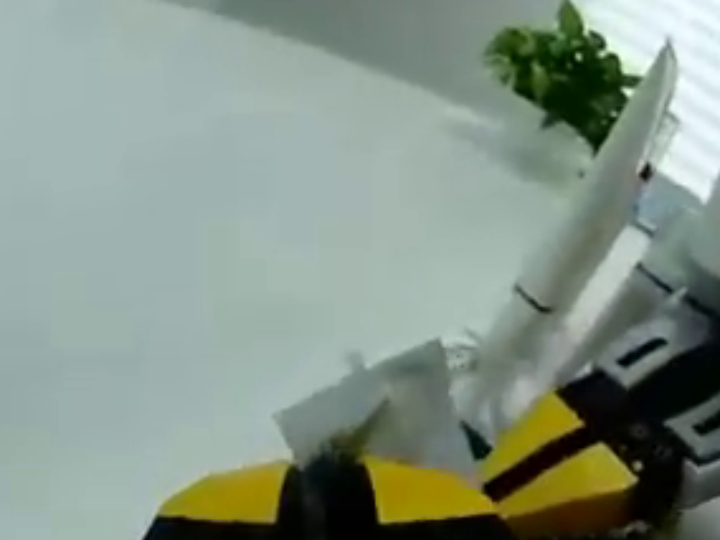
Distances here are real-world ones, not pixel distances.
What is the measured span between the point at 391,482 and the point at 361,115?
2.194 feet

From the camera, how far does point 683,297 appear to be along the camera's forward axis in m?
0.208

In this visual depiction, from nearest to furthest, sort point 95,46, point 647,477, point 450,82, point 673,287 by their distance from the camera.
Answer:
point 647,477, point 673,287, point 95,46, point 450,82

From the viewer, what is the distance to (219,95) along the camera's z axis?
19.16 inches

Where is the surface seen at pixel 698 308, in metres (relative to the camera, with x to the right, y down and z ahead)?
(0.147, 0.020, 0.200)

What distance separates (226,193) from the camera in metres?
0.306

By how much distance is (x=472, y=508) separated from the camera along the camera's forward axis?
9.0 cm

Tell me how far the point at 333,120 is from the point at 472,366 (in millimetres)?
427

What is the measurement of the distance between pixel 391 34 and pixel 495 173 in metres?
2.388

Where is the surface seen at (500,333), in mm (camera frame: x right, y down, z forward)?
(79, 37, 296)

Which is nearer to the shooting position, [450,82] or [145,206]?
[145,206]

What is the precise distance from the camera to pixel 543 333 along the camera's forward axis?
296 mm

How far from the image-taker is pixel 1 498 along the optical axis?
100 millimetres

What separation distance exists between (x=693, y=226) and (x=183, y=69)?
18.83 inches

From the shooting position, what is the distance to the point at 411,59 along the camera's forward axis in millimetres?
2846

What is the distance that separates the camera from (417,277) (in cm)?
33.2

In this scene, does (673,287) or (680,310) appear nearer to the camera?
(680,310)

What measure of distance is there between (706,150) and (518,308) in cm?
243.0

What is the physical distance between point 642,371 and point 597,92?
1.012 m

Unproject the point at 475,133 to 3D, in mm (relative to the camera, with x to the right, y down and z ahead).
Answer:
(267, -308, 1186)

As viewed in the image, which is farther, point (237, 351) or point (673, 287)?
point (673, 287)

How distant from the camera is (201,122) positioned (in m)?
0.392

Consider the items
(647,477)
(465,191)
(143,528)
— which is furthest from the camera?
(465,191)
